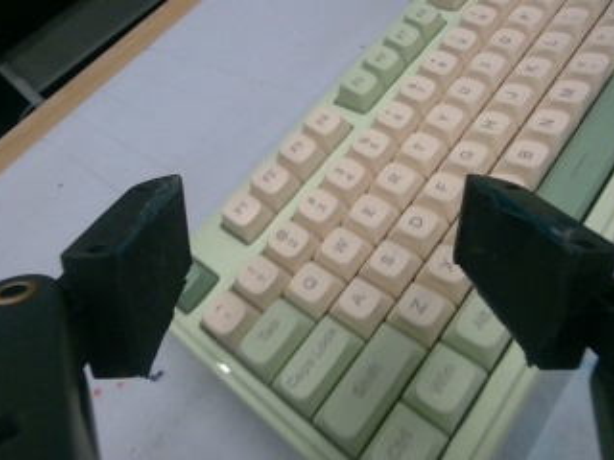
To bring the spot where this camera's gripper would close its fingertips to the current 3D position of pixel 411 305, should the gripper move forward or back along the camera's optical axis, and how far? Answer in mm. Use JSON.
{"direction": "forward", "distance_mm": 34}

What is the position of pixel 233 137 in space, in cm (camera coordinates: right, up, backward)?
(-4.8, 6.0, -26.8)

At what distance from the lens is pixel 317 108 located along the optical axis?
198 mm

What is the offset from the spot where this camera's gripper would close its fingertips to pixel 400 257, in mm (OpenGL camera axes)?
(31, -15, -45)

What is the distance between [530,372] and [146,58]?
1.204 feet

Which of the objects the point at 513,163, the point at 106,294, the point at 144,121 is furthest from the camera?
the point at 144,121

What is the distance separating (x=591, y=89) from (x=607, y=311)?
0.141 meters

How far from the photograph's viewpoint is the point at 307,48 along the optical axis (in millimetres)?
298

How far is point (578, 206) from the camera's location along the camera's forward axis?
14.7 cm

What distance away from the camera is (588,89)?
0.559 ft

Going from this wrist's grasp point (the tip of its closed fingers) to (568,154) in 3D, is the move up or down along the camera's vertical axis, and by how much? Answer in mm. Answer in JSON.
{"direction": "up", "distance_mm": 24}

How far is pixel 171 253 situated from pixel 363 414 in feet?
0.253

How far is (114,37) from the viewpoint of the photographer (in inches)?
60.01

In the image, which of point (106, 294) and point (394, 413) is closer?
point (106, 294)

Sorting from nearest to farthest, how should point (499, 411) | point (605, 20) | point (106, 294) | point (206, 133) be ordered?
1. point (106, 294)
2. point (499, 411)
3. point (605, 20)
4. point (206, 133)

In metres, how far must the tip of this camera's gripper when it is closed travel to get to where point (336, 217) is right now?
0.063

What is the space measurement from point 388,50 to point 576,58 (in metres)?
0.083

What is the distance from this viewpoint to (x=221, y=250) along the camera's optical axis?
0.180 m

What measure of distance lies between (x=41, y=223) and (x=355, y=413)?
251mm

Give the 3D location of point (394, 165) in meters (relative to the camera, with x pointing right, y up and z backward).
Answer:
(0.036, 0.027, -0.175)

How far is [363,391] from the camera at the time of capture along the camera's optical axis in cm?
13.1

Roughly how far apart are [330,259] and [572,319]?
0.092 metres

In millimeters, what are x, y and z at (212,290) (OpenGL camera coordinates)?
(-39, -25, -170)

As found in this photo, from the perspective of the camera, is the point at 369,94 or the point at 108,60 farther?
the point at 108,60

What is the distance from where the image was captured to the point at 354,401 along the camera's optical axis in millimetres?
130

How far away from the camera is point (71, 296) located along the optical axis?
0.073 metres
